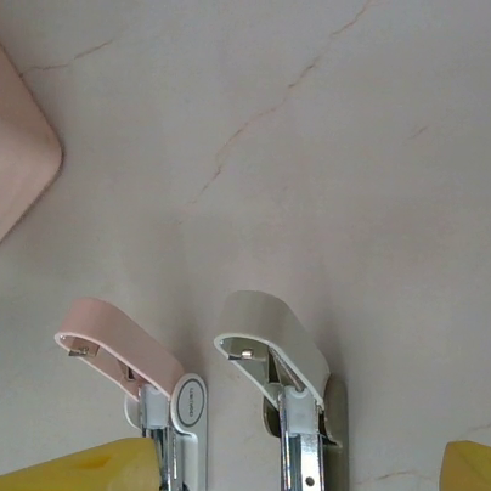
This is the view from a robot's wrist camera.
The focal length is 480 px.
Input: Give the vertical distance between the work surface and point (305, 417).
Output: 2.1 cm
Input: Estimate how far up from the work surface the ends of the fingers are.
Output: 10.5 cm
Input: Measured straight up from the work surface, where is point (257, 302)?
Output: 6.6 cm
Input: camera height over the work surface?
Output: 19.5 cm
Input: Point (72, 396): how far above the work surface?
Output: 0.0 cm
